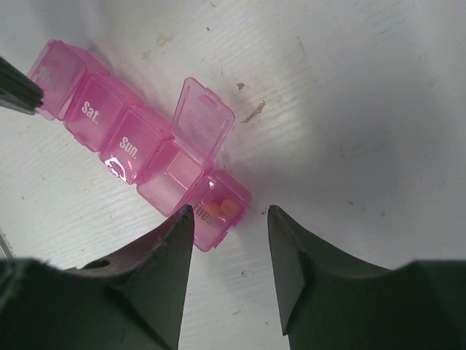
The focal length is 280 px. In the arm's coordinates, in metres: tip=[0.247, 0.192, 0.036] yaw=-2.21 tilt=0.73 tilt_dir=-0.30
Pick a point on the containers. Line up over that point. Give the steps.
Containers: at (131, 146)
Spot straight below the gripper: (231, 210)
Gap right in the image: about -0.056 m
Gap up in the image: about 0.032 m
Image right, in the arm's axes = (cos(yaw), sin(yaw)) = (cos(-2.21), sin(-2.21)) = (-0.597, -0.803)
Image up, in the arm's axes = (-sin(yaw), cos(yaw)) = (0.803, -0.597)
Move = gap right * image right + gap up * image up = -0.056 * (-0.597, -0.803) + 0.032 * (0.803, -0.597) = (0.059, 0.026) m
Target = tip + move = (0.247, 0.192) + (0.059, 0.026) = (0.306, 0.218) m
Distance to move = sqrt(0.059^2 + 0.026^2) = 0.064 m
Lined up before the move (within 0.02 m)? 0.064 >= 0.02, so no
